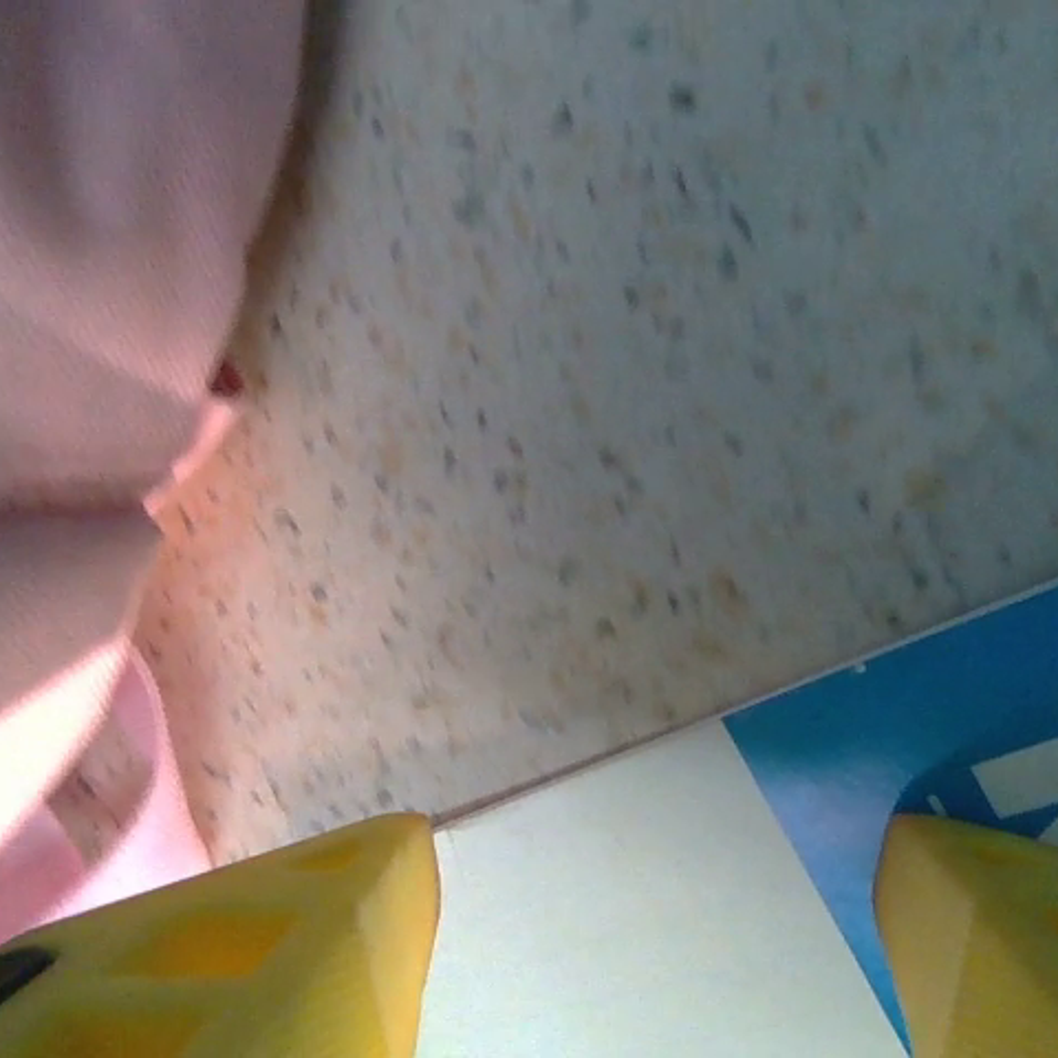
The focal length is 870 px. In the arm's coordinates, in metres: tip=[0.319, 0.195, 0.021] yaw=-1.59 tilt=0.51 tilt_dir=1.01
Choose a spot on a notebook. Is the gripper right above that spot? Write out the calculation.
Notebook: at (668, 915)
Where the gripper would land: (701, 810)
Offset right in the picture: about -0.005 m
Offset up in the picture: about -0.016 m
Picture right, in the arm's axes = (cos(yaw), sin(yaw)) = (cos(-1.59), sin(-1.59)) = (-0.019, -1.000)
Picture up, in the arm's axes = (-sin(yaw), cos(yaw)) = (1.000, -0.019)
Move = offset right * picture right + offset up * picture up = -0.005 * (-0.019, -1.000) + (-0.016) * (1.000, -0.019) = (-0.016, 0.005) m
Goal = tip + move = (0.319, 0.195) + (-0.016, 0.005) = (0.303, 0.200) m
Length of the move = sqrt((-0.016)^2 + 0.005^2) = 0.017 m
Lined up (within 0.02 m)? 0.017 < 0.02, so yes
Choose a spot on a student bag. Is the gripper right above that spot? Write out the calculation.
Student bag: at (73, 265)
Where the gripper would land: (701, 810)
Offset right in the picture: about -0.054 m
Offset up in the picture: about 0.063 m
Picture right, in the arm's axes = (cos(yaw), sin(yaw)) = (cos(-1.59), sin(-1.59)) = (-0.019, -1.000)
Picture up, in the arm's axes = (-sin(yaw), cos(yaw)) = (1.000, -0.019)
Move = offset right * picture right + offset up * picture up = -0.054 * (-0.019, -1.000) + 0.063 * (1.000, -0.019) = (0.064, 0.053) m
Goal = tip + move = (0.319, 0.195) + (0.064, 0.053) = (0.383, 0.248) m
Length of the move = sqrt(0.064^2 + 0.053^2) = 0.083 m
Lined up (within 0.02 m)? 0.083 >= 0.02, so no
